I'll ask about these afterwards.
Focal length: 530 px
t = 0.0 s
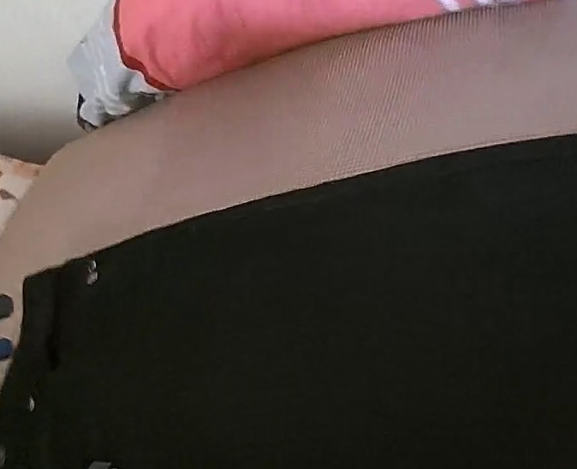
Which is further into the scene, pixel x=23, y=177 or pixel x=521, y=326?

Pixel x=23, y=177.

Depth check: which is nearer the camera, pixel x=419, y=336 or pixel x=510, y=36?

Pixel x=419, y=336.

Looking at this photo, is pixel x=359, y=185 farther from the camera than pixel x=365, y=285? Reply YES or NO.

YES.

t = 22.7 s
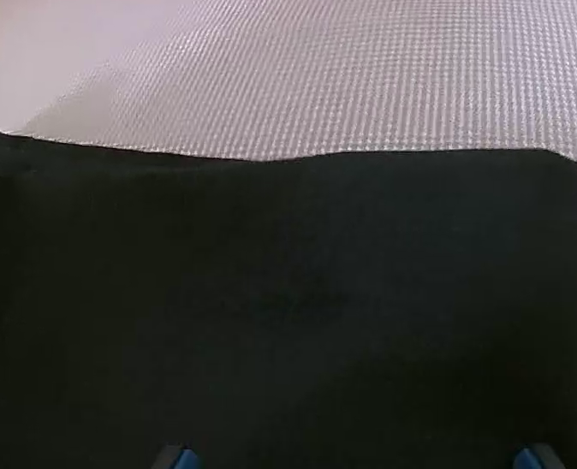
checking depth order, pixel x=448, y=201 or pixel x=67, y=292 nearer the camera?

Pixel x=448, y=201.

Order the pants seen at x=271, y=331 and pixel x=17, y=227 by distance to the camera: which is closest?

The pants seen at x=271, y=331.

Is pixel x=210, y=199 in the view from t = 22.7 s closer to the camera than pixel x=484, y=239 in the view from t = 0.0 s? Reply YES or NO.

YES.

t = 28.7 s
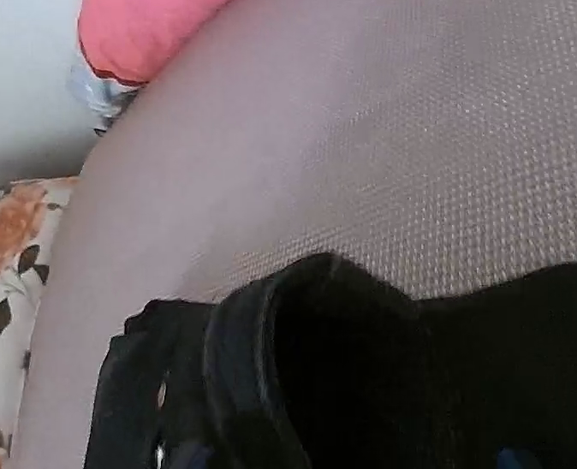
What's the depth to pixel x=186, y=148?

16.0 inches.

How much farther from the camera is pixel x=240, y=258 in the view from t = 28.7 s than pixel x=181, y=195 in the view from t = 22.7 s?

3.9 inches.

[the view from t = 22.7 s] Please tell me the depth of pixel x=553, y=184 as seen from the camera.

5.1 inches.

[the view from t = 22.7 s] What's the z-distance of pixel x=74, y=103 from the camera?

9.9 inches.

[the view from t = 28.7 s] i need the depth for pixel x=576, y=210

5.2 inches.

